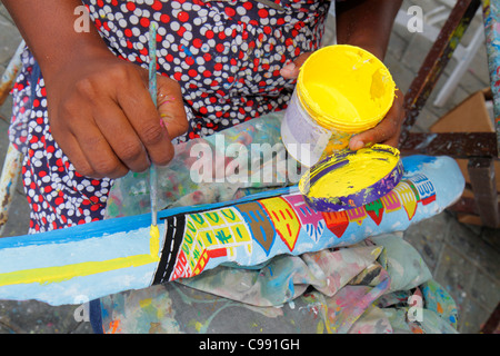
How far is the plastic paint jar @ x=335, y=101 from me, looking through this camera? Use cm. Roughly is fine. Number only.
57

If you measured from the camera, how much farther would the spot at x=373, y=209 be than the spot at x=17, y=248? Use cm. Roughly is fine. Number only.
11

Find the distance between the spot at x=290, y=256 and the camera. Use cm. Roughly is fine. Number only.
54

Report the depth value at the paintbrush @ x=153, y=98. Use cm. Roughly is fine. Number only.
47

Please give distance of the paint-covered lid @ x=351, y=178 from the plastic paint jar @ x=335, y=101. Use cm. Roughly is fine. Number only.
8

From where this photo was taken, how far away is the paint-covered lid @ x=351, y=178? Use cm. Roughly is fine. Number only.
53

